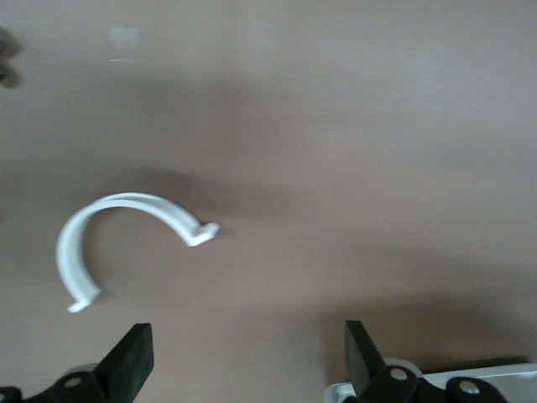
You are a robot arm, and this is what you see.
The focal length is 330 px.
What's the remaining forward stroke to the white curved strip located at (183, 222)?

approximately 17.7 centimetres

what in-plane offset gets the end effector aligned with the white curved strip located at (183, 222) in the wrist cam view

8.1 centimetres to the left, then 2.8 centimetres up

